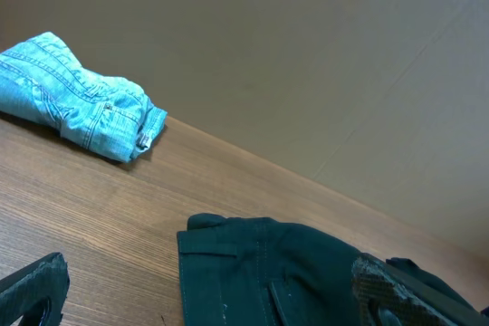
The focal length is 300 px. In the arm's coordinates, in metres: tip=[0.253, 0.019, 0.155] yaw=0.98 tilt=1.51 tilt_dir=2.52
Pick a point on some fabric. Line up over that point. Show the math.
Fabric: pixel (32, 81)
Going straight down, the gripper lands: below the picture
Gap right in the picture ≈ -0.202 m
Gap up in the picture ≈ 0.312 m
Picture right, in the arm's axes = (cos(yaw), sin(yaw)) = (cos(0.98), sin(0.98)) = (0.557, 0.830)
Picture up, in the arm's axes = (-sin(yaw), cos(yaw)) = (-0.830, 0.557)
Move = gap right · picture right + gap up · picture up = -0.202 · (0.557, 0.830) + 0.312 · (-0.830, 0.557) = (-0.371, 0.006) m
New position = tip + move = (0.253, 0.019) + (-0.371, 0.006) = (-0.118, 0.025) m
Distance to move = √((-0.371)² + 0.006²) = 0.371 m
Lined up before moving (within 0.02 m)? 0.371 ≥ 0.02, so no
